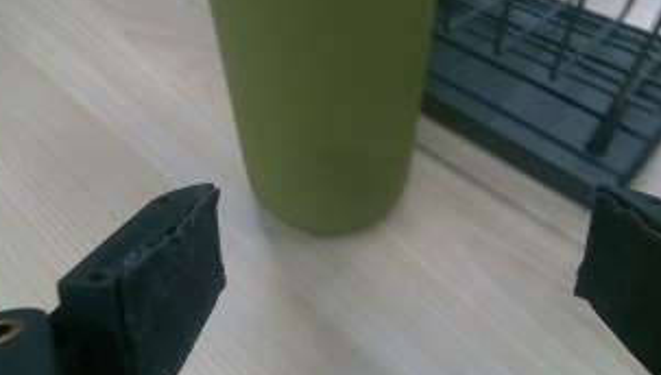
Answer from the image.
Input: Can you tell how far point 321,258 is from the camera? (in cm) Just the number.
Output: 19.1
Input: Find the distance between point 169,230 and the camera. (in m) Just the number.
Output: 0.080
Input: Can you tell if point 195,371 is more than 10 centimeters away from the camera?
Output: yep
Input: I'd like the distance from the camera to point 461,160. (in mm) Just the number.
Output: 226
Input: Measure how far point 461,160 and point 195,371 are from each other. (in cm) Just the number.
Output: 14.6
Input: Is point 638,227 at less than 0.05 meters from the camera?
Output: nope
